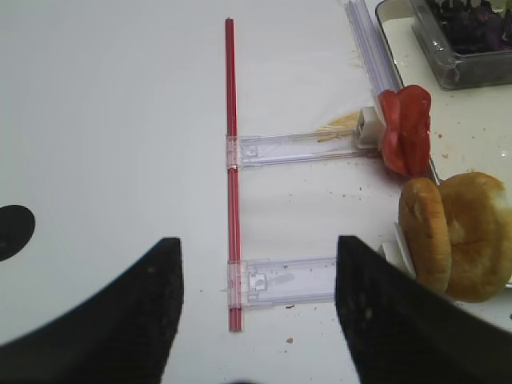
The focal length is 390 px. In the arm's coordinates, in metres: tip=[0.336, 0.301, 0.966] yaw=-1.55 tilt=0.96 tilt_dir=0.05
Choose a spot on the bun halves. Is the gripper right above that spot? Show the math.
Bun halves: at (461, 237)
Spot straight below the gripper: (266, 366)
Offset right in the picture ≈ 0.140 m
Offset up in the picture ≈ 0.071 m
Picture right, in the arm's axes = (cos(yaw), sin(yaw)) = (cos(-1.55), sin(-1.55)) = (0.021, -1.000)
Picture up, in the arm's axes = (-sin(yaw), cos(yaw)) = (1.000, 0.021)
Move = offset right * picture right + offset up * picture up = 0.140 * (0.021, -1.000) + 0.071 * (1.000, 0.021) = (0.074, -0.139) m
New position = tip + move = (0.336, 0.301) + (0.074, -0.139) = (0.410, 0.162) m
Distance to move = sqrt(0.074^2 + (-0.139)^2) = 0.157 m
Lined up (within 0.02 m)? 0.157 >= 0.02, so no
